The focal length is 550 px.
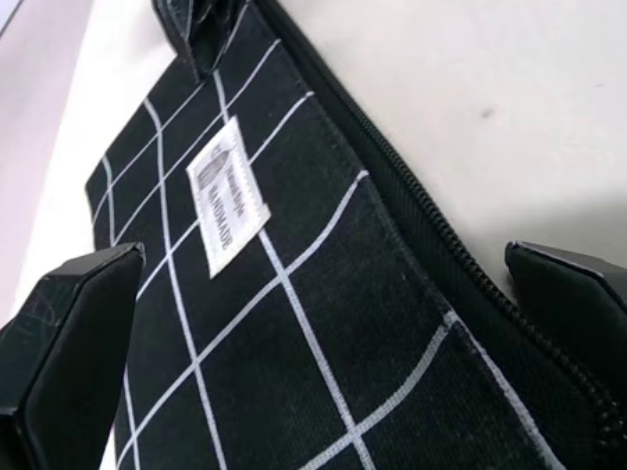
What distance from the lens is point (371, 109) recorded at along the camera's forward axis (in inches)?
6.00

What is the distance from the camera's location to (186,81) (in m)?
0.217

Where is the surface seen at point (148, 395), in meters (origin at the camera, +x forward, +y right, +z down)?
(0.149, -0.046, 0.045)

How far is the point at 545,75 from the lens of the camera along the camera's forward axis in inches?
4.71

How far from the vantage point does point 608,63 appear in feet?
0.366

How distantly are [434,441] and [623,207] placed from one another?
5.4 centimetres

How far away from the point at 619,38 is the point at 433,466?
0.090 metres

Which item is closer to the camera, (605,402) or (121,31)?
(605,402)

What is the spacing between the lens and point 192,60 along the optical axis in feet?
0.665

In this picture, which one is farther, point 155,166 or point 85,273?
point 155,166

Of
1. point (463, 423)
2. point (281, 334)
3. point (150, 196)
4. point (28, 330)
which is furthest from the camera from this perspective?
point (150, 196)

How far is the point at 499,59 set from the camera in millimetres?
129

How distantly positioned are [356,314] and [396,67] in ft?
0.243

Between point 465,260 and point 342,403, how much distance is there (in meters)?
0.036

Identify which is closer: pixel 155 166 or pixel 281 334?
pixel 281 334

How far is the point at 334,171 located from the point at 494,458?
0.233ft

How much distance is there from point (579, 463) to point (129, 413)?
118 mm

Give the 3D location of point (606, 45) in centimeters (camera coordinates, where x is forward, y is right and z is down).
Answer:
(11.3, 5.9, -3.8)

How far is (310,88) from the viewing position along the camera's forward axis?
0.155 meters

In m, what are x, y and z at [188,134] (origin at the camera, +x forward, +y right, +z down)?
(0.200, -0.046, -0.037)

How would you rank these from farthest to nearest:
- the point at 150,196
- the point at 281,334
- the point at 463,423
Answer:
the point at 150,196
the point at 281,334
the point at 463,423

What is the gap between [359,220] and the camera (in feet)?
0.395

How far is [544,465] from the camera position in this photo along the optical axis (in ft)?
0.263
